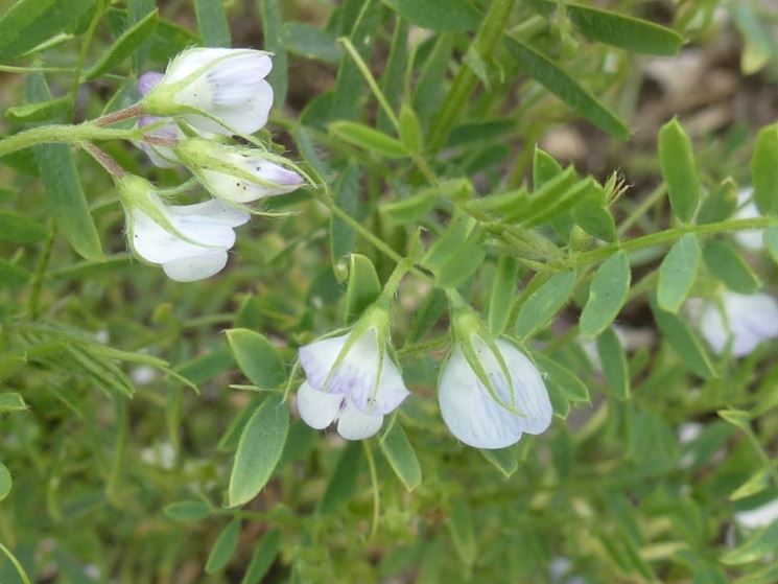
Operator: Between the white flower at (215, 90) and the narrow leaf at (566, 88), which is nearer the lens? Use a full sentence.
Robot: Of the two, the narrow leaf at (566, 88) and the white flower at (215, 90), the one nearest the camera is the white flower.
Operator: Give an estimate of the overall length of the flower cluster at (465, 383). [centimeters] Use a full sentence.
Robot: Along its longest axis, the flower cluster at (465, 383) measures 1.4 cm.
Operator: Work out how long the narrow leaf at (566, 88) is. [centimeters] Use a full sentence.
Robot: The longest measurement of the narrow leaf at (566, 88) is around 1.1 cm.
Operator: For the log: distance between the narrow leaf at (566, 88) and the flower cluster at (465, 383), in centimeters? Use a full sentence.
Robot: Between the narrow leaf at (566, 88) and the flower cluster at (465, 383), the distance is 2.9 cm.
